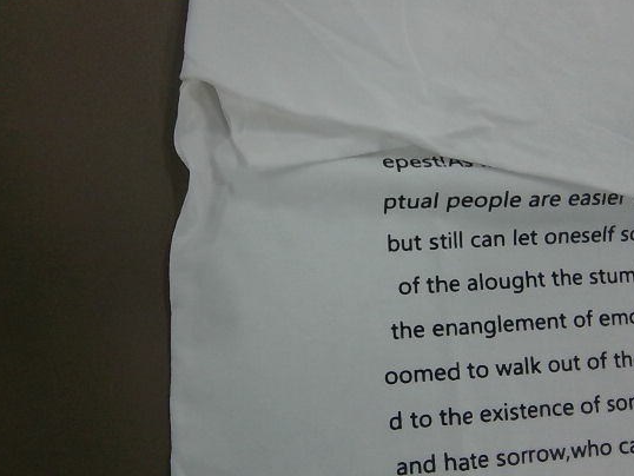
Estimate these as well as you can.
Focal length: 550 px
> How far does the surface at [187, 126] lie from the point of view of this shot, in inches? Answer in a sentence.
In this image, the depth of the surface at [187, 126] is roughly 10.8 in.
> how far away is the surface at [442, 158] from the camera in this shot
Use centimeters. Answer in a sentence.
The distance between the lens and the surface at [442, 158] is 29.1 cm.
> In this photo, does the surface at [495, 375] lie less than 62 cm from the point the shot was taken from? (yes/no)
Yes.
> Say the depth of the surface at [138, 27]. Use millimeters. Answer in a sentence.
The estimated depth of the surface at [138, 27] from the camera is 277 mm.
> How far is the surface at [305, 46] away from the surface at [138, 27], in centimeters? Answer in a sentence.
The surface at [138, 27] lies at a distance from the surface at [305, 46] of about 8.6 cm.
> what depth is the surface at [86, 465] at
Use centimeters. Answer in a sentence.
The distance from the camera to the surface at [86, 465] is 25.8 cm.
